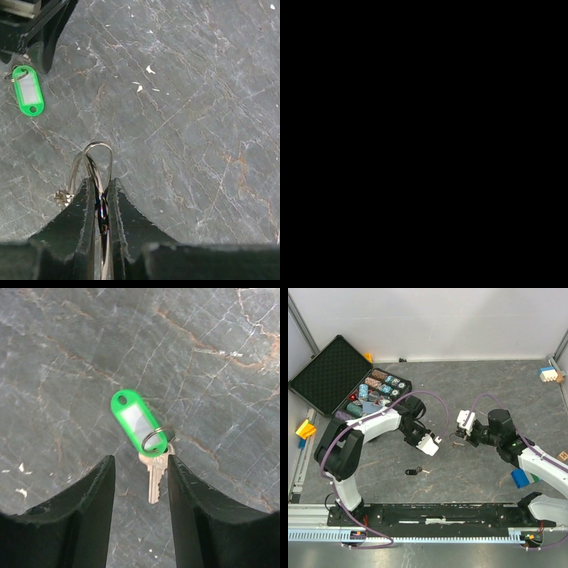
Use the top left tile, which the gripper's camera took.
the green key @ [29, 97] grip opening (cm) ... 2.3
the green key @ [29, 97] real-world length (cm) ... 4.9
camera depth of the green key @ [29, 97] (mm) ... 286
